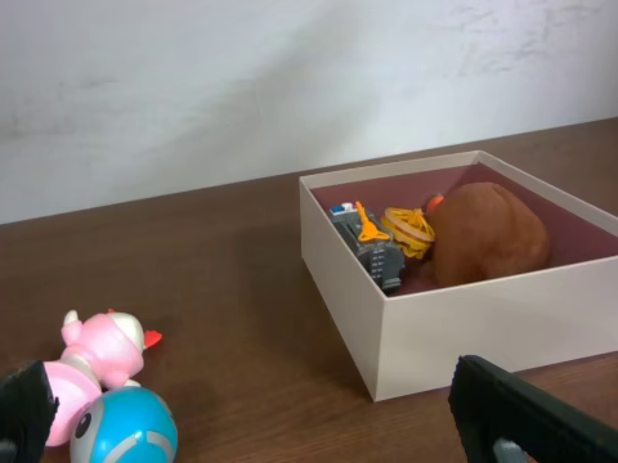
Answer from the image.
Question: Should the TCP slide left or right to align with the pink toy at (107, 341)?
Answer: Left.

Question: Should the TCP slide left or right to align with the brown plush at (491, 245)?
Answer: Right.

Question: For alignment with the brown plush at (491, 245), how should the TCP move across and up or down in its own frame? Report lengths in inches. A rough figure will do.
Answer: Right: 7 in, then down: 3 in.

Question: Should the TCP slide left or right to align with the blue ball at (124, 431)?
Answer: Left.

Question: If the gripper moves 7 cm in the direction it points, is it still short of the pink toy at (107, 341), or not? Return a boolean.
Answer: True

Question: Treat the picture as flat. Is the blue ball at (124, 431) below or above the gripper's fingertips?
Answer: Below.

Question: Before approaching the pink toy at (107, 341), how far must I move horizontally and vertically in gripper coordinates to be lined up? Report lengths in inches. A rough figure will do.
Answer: Left: 4 in, then down: 5 in.

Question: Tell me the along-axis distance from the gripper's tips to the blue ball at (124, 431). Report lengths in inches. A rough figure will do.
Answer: 3 in.

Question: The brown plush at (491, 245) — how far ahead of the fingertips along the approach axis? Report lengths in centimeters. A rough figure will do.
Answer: 22 cm.

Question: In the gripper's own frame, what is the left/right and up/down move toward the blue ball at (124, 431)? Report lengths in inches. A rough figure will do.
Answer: Left: 3 in, then down: 5 in.

